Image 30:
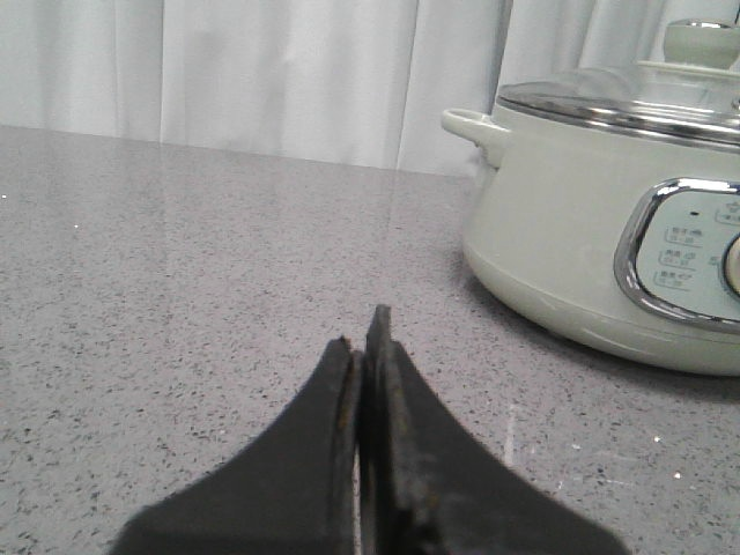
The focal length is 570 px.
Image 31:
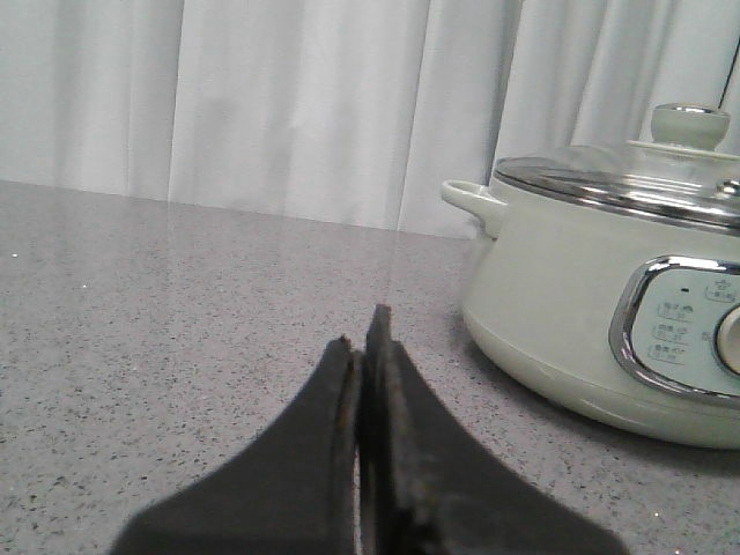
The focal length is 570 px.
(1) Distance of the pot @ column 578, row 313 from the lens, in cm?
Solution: 31.9
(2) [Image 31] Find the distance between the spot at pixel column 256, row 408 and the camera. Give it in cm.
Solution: 31.4
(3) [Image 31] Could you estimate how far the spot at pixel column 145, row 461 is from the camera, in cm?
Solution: 26.2
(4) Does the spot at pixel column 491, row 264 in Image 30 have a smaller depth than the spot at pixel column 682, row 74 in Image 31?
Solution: Yes
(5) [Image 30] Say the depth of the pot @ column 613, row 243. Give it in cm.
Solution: 29.9
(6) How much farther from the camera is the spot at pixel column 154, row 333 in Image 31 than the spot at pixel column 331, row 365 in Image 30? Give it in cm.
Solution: 27.9
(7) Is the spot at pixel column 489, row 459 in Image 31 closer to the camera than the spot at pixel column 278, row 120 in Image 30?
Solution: Yes
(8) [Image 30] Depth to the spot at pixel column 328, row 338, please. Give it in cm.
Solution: 32.5
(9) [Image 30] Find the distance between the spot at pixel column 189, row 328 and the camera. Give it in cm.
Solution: 31.7
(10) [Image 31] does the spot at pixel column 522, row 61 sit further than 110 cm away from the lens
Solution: No
